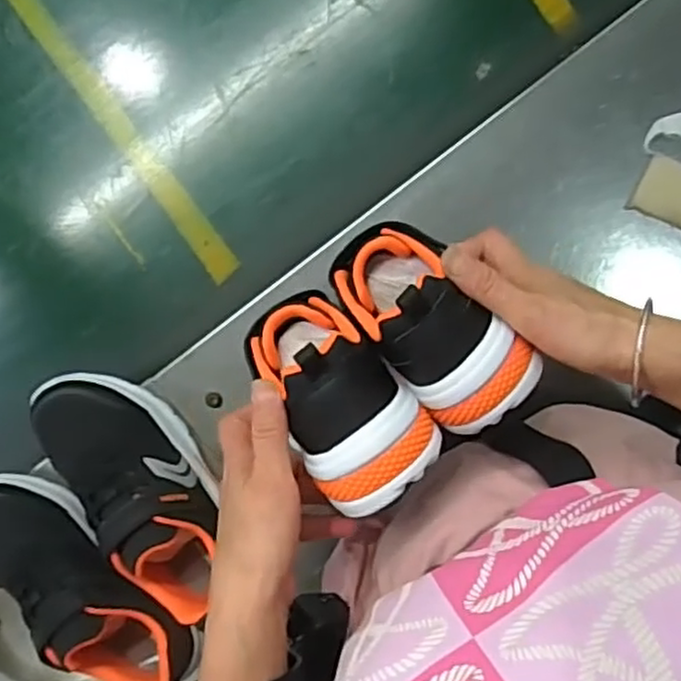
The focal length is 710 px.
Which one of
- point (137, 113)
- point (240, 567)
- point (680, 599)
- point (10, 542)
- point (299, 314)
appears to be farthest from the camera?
point (137, 113)

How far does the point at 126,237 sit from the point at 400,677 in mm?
441

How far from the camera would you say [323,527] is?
17.36 inches

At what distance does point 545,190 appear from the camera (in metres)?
0.584

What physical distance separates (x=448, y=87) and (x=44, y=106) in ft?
1.095

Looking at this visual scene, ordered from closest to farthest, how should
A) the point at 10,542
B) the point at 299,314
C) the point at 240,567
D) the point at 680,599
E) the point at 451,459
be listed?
the point at 680,599 → the point at 240,567 → the point at 299,314 → the point at 451,459 → the point at 10,542

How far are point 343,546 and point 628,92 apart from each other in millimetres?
429

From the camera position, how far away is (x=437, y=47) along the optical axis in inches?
23.57

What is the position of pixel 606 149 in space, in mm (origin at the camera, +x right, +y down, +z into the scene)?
(222, -159, 580)

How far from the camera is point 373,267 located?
438 mm

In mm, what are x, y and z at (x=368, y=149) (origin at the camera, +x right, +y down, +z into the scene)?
(25, -160, 596)

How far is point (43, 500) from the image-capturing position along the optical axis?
55.6 centimetres

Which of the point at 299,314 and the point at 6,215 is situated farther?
the point at 6,215

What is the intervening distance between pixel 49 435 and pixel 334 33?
39.8 cm

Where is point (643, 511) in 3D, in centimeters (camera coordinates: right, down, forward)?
(12.4, 7.0, 28.0)

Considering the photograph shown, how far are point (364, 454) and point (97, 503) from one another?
24.2 centimetres

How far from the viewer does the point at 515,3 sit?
60.0 cm

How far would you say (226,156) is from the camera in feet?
1.990

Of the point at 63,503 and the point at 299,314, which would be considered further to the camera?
the point at 63,503

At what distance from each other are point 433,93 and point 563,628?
45.6 centimetres

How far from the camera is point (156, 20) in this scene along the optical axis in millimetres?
603

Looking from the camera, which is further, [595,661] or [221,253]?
[221,253]

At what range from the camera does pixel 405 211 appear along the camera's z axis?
1.880 ft
